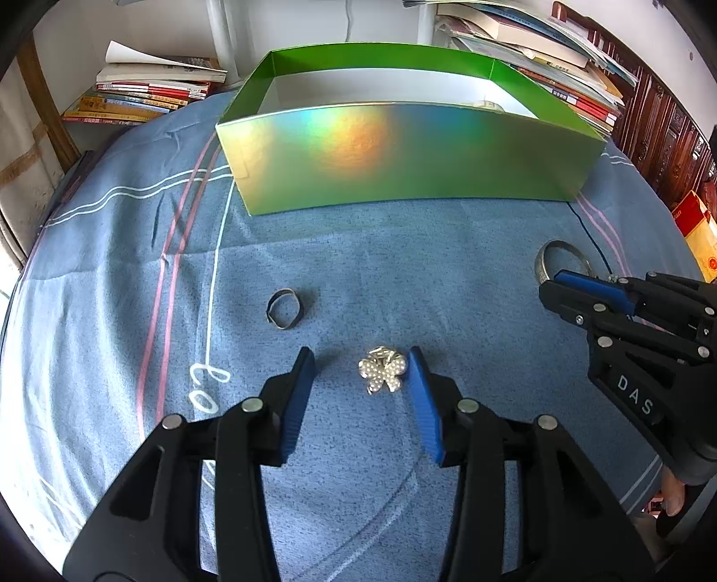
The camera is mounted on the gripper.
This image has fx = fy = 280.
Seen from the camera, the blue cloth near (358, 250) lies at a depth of 160 mm.
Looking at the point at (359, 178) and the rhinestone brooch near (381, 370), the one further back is the point at (359, 178).
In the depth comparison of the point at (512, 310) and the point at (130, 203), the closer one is the point at (512, 310).
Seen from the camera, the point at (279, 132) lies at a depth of 124 mm.
